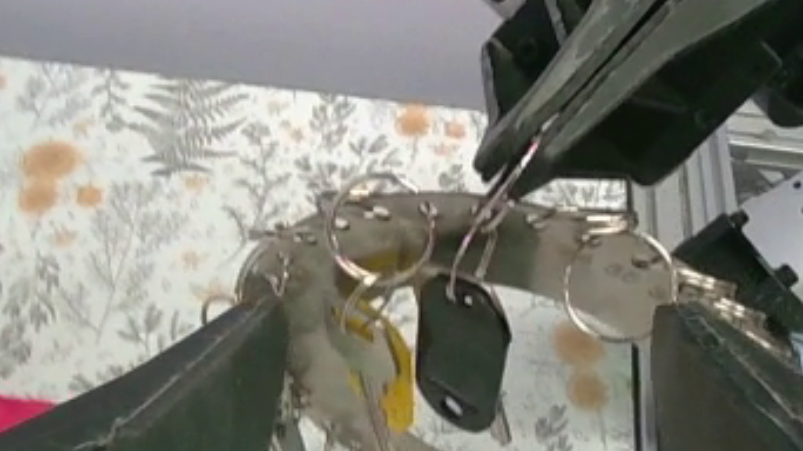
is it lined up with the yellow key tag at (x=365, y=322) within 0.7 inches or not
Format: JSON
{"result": false}
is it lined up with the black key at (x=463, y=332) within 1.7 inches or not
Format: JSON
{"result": true}
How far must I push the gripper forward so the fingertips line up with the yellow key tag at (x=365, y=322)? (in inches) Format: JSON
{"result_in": 0.6}
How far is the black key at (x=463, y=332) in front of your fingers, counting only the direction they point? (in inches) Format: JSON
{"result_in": 0.6}
